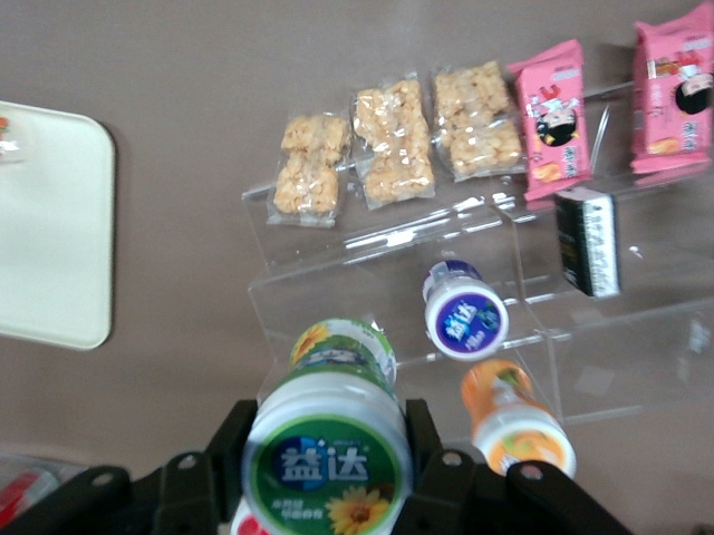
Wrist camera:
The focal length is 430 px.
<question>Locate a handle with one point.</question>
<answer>Can't see any handle.</answer>
<question>Where in the image do you see any green gum, and how far from the camera (in cm)?</question>
<answer>(327, 451), 13.0 centimeters</answer>
<question>Find an orange bottle. Give the pixel, then the depth in cm.</question>
<answer>(507, 421), 25.0 centimeters</answer>
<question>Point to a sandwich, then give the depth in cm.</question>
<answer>No sandwich in this image.</answer>
